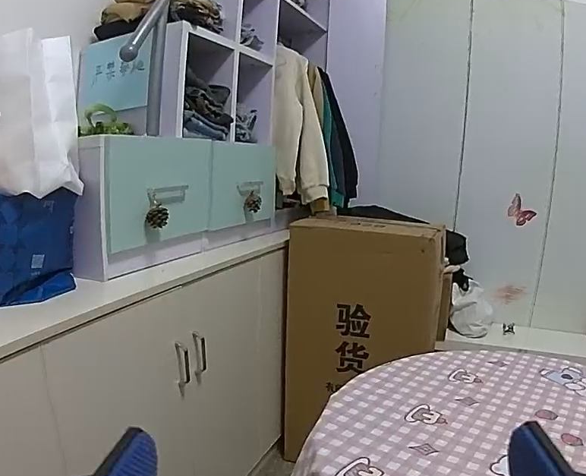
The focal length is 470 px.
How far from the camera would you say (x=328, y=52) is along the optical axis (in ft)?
6.262

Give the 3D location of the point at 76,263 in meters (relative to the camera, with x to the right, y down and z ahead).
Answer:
(-0.461, 0.043, 0.922)

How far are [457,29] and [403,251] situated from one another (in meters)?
1.120

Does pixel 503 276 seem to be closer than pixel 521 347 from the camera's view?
No

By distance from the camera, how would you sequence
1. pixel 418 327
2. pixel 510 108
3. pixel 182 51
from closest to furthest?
pixel 182 51 → pixel 418 327 → pixel 510 108

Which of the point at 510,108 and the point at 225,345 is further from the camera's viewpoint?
the point at 510,108

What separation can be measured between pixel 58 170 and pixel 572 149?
1808mm

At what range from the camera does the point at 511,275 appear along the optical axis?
5.958 ft

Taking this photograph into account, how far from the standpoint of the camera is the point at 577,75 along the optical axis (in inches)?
63.06

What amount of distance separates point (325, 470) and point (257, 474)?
113.5cm

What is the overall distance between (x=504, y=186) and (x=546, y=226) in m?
0.243

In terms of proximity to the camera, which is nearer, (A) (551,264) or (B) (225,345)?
(B) (225,345)

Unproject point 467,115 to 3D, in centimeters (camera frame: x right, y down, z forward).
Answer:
(71.0, -52.4, 180.6)

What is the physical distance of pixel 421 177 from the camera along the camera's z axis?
1.909 m

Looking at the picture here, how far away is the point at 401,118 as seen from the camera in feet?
6.259

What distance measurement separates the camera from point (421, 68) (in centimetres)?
184.7

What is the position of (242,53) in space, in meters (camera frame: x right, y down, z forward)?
(-0.155, -0.551, 1.316)

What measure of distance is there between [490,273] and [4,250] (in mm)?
1760

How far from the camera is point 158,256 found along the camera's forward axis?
1.047 metres

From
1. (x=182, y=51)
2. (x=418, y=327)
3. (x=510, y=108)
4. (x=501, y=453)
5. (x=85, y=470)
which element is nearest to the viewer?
(x=501, y=453)

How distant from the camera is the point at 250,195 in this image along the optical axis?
1.357 metres

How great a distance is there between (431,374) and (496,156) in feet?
4.572

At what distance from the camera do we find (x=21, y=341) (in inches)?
23.01
